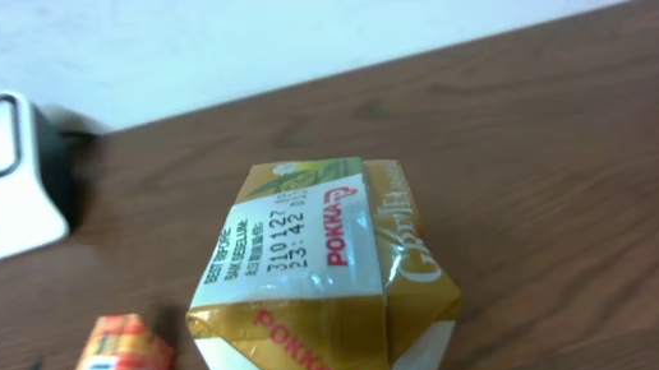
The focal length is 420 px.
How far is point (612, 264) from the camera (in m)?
0.271
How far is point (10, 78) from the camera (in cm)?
39.9
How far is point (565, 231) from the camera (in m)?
0.293
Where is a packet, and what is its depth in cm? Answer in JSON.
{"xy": [323, 310], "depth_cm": 5.4}
